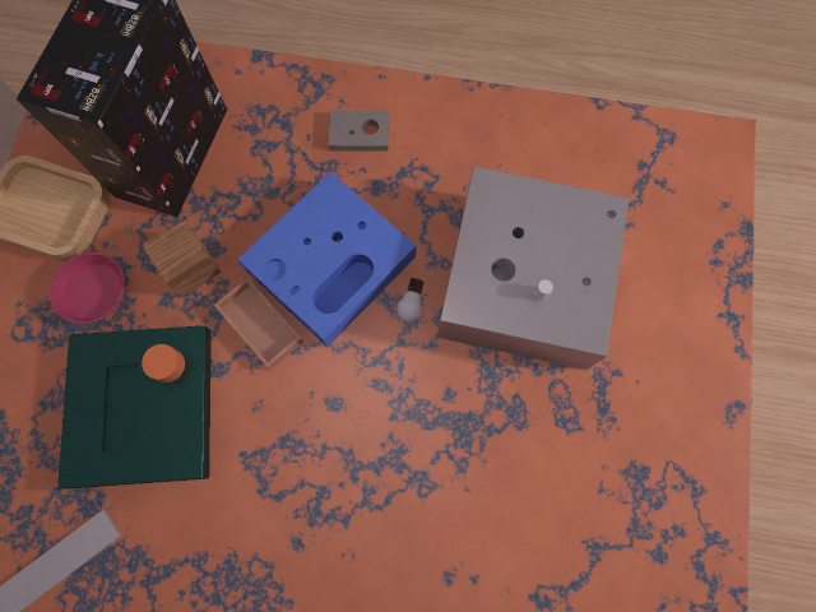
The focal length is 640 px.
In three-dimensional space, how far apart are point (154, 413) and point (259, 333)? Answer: roughly 4 inches
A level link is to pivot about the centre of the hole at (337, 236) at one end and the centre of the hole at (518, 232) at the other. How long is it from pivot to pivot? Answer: roughly 6 inches
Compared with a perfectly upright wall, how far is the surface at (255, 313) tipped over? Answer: roughly 90°
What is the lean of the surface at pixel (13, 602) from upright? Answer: roughly 90°
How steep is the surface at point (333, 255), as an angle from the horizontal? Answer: roughly 0°
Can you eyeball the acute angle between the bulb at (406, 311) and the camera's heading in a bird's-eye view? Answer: roughly 14°
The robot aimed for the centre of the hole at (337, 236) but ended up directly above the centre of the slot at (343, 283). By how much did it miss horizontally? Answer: roughly 2 inches
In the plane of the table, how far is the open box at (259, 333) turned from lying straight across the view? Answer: roughly 48°
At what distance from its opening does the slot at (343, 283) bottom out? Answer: roughly 1 inch
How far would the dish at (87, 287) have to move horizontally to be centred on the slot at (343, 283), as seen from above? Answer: roughly 9 inches
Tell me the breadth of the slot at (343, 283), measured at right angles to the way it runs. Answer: roughly 1 inch
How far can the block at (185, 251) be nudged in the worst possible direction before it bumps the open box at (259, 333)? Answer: roughly 1 inch
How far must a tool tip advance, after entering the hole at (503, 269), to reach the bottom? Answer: roughly 1 inch
